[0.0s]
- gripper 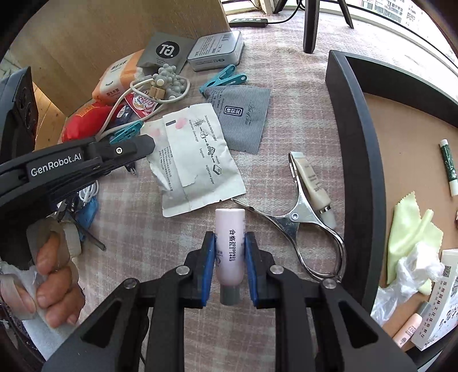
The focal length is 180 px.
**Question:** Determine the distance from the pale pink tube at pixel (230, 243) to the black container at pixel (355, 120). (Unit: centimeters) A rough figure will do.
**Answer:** 12

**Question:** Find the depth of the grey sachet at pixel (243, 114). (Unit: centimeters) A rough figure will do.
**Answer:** 16

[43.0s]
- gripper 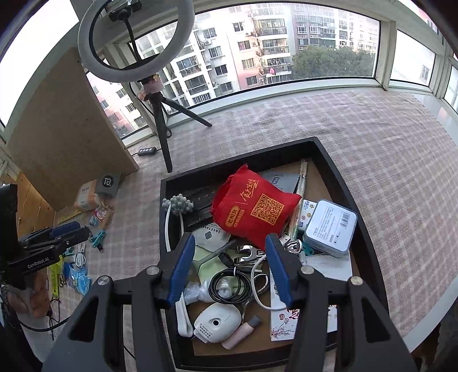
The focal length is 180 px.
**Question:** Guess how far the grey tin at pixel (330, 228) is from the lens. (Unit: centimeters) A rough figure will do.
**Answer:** 20

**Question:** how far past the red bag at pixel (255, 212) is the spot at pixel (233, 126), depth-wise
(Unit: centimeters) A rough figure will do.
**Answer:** 19

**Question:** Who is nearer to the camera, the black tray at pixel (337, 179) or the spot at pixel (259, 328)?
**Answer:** spot at pixel (259, 328)

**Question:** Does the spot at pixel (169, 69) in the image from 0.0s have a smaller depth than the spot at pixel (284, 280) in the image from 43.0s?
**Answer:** no

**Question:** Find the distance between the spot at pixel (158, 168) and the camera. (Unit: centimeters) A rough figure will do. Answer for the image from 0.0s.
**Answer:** 16

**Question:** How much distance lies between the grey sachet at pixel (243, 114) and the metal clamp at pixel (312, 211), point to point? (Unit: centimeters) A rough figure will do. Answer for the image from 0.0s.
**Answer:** 11

